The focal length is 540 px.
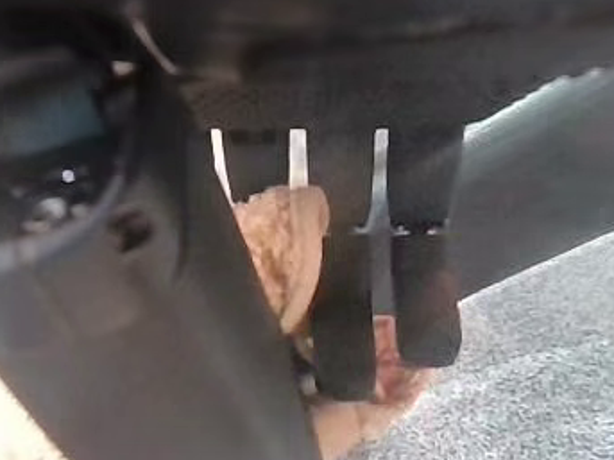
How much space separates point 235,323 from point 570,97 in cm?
17.5

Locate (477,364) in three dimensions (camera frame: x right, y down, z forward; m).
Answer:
(0.165, 0.131, 0.517)

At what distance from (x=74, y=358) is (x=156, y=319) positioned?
1.1 centimetres

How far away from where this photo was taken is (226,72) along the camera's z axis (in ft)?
0.205

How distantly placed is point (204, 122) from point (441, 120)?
0.032m

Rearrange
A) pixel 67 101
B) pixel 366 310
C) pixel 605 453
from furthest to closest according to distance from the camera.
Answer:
pixel 605 453
pixel 366 310
pixel 67 101

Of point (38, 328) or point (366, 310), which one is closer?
point (38, 328)

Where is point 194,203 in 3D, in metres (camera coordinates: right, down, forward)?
(-0.013, -0.003, 0.064)

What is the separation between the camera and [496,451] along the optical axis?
0.453 metres

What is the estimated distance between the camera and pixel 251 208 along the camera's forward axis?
100mm

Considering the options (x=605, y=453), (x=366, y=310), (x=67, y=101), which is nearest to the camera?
(x=67, y=101)

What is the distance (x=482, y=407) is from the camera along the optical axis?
48.6 centimetres

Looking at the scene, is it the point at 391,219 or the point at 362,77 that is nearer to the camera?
the point at 362,77

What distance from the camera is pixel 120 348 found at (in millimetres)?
63

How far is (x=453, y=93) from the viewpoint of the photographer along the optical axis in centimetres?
6.7

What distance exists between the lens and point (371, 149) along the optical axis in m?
0.098

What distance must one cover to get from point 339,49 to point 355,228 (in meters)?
0.054

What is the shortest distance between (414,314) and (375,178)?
2.9 cm

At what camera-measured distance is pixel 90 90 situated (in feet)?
0.186

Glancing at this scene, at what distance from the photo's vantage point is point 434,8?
53 millimetres

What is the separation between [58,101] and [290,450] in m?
0.066

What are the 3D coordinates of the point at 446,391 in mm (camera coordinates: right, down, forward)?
(136, 157, 516)

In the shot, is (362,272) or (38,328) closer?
(38,328)
